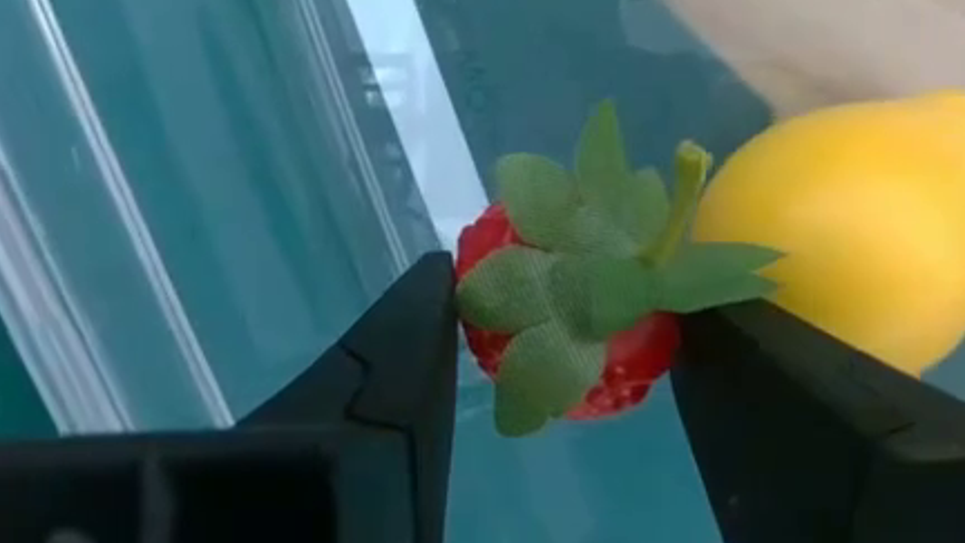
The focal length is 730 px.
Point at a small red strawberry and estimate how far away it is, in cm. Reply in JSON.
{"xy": [584, 271], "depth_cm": 8.6}
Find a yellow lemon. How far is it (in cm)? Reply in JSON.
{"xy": [856, 186], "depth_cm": 10.2}
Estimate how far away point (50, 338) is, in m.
0.15
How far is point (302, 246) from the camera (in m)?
0.15
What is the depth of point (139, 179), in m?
0.15
